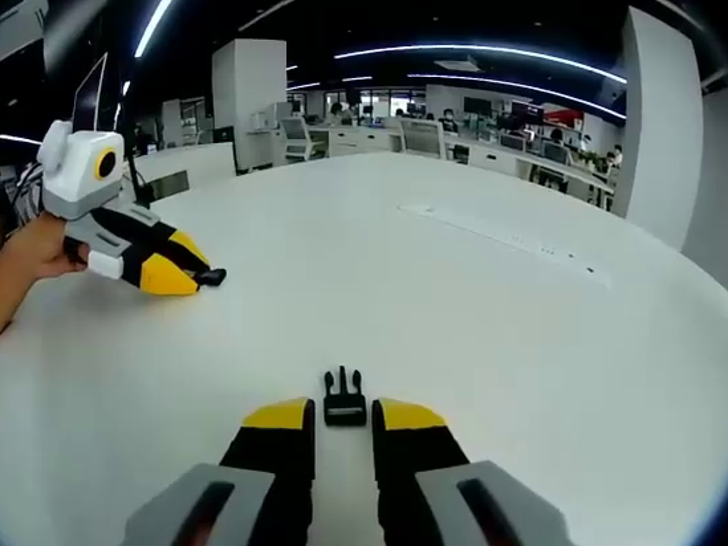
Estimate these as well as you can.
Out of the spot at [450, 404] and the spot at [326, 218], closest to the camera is the spot at [450, 404].
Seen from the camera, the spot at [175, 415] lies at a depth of 0.11 m.
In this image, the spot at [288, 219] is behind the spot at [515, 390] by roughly 0.21 m.
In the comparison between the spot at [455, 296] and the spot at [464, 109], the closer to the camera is the spot at [455, 296].
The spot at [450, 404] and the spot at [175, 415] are 0.15 m apart.
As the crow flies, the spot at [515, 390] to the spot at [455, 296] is 0.09 m.
